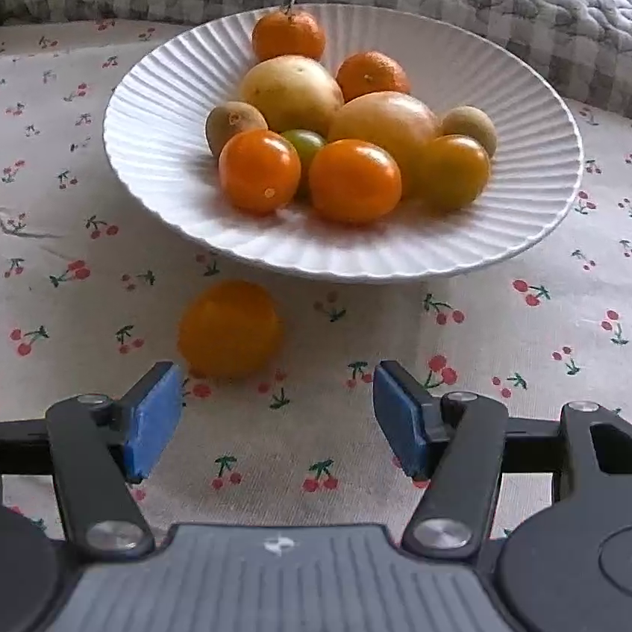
Looking at this image, is the loose orange fruit at pixel <230, 331> narrow enough for a gripper whose fingers open to 23 mm?
Answer:
no
Picture-wise, does getting the loose orange fruit at pixel <230, 331> to the white ribbed plate at pixel <148, 156> require moving it down or up?
Answer:
up
If the camera stays put, does the white ribbed plate at pixel <148, 156> need to go right or left to end up horizontally centred?
Answer:
right
